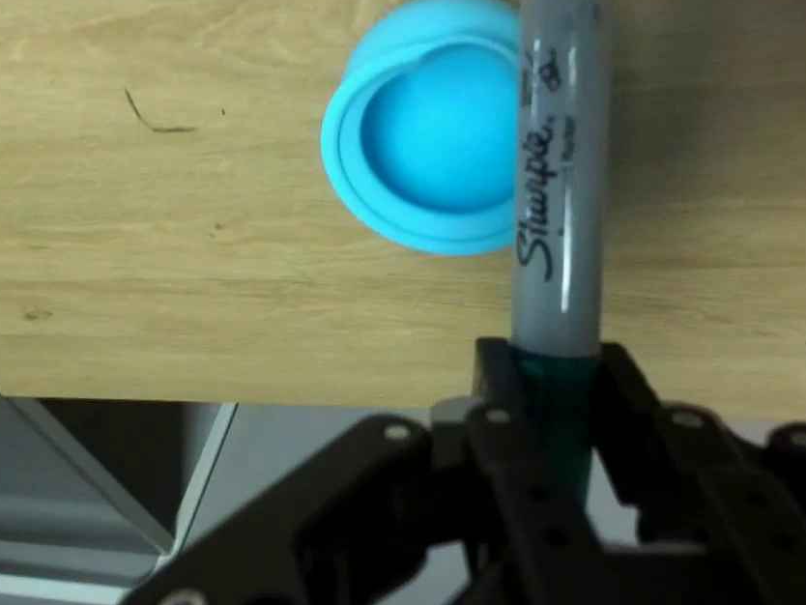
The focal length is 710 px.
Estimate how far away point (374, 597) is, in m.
0.116
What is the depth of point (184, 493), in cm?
105.5
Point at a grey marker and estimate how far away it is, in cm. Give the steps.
Position in the image: (560, 186)
Opposite edges: (517, 163), (607, 166)
Size in pixels = √((607 − 517)² + (166 − 163)²) = 90 px
Actual size ≈ 1.9 cm
Distance = focal length × actual size ÷ size in pixels = 710 × 1.9 ÷ 90 = 15.0 cm
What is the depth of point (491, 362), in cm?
15.4
